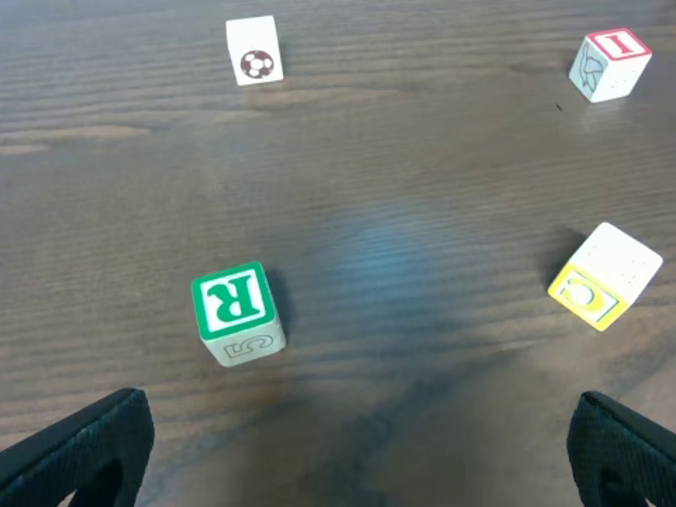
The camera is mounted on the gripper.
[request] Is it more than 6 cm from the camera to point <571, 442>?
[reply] yes
